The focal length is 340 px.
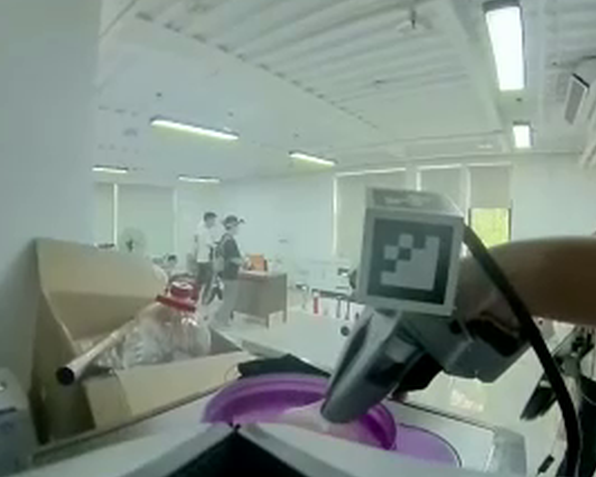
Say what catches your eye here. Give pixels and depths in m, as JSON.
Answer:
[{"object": "purple bowl", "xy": [281, 401], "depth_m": 0.338}]

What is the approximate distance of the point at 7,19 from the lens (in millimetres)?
846

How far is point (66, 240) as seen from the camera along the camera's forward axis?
1152mm

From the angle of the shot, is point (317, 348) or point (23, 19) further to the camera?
point (317, 348)

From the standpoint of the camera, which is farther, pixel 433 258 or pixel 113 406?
pixel 113 406

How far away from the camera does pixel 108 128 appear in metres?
3.600

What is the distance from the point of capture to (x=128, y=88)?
2914 mm

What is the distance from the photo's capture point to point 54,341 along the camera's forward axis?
0.752 metres

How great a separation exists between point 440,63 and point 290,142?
2.379 metres

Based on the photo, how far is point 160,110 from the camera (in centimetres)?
354.1

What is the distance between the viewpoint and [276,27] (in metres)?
2.244

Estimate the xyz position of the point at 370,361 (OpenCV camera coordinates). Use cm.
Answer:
(5.6, 9.1, 24.8)

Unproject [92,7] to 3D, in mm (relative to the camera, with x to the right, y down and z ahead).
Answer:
(-851, -1051, 1163)

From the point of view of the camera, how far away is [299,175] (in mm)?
5091

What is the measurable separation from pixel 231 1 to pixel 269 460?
2.419m

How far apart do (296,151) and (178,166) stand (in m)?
1.696

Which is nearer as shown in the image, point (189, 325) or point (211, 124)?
point (189, 325)

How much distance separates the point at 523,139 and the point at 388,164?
1.835 metres
